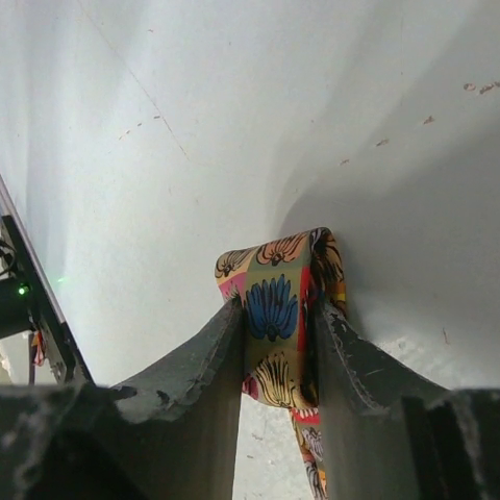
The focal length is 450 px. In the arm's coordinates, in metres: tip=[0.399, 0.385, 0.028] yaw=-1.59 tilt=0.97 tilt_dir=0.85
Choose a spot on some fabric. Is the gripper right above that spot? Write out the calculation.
Fabric: at (282, 275)
Spot straight below the gripper: (317, 288)
Error right in the picture ≈ 0.010 m (measured in the arm's xy plane; from this camera angle, the point appears left of the landing spot)
Error up in the picture ≈ 0.014 m
Picture right, in the arm's axes = (cos(yaw), sin(yaw)) = (cos(-1.59), sin(-1.59)) = (-0.019, -1.000)
Picture up, in the arm's axes = (-sin(yaw), cos(yaw)) = (1.000, -0.019)
Move = error right * picture right + error up * picture up = 0.010 * (-0.019, -1.000) + 0.014 * (1.000, -0.019) = (0.014, -0.010) m
New position = tip + move = (0.399, 0.385) + (0.014, -0.010) = (0.413, 0.375) m
Distance to move = sqrt(0.014^2 + (-0.010)^2) = 0.017 m
Lined up (within 0.02 m)? 0.017 < 0.02, so yes
